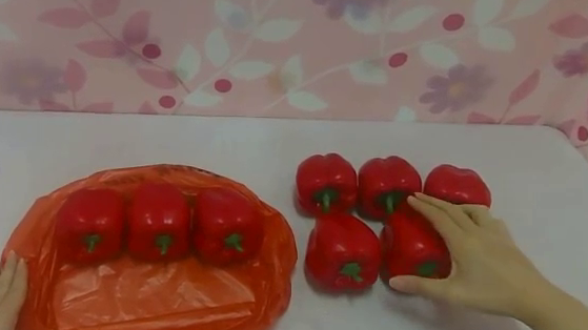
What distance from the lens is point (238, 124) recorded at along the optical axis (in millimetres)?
716

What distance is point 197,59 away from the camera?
63.9 centimetres

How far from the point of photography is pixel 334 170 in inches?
22.91

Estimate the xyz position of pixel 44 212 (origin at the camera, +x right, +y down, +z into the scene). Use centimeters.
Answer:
(-26.6, 5.7, 49.3)

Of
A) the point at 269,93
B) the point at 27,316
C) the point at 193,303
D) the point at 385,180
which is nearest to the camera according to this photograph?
the point at 27,316

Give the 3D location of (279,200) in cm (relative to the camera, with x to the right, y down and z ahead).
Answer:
(-1.9, 4.9, 61.2)

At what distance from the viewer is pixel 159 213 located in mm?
500

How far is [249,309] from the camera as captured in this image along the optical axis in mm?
503

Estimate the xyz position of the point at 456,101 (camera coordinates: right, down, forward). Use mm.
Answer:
(225, -98, 738)

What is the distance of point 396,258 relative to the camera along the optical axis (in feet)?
1.76

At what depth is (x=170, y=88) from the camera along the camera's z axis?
0.67m

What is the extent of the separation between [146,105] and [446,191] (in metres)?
0.41

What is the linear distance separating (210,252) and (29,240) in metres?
0.19

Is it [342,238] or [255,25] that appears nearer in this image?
[342,238]

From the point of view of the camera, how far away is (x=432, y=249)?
51.7 centimetres

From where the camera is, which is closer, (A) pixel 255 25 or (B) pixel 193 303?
(B) pixel 193 303

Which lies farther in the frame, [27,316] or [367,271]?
[367,271]

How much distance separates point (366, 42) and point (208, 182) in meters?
0.28

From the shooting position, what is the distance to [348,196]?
0.58 meters

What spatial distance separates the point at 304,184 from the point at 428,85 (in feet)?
0.85

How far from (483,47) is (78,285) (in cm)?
58.7

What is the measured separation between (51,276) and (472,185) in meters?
0.48

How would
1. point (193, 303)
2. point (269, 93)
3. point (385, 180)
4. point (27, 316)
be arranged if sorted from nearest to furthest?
point (27, 316) → point (193, 303) → point (385, 180) → point (269, 93)
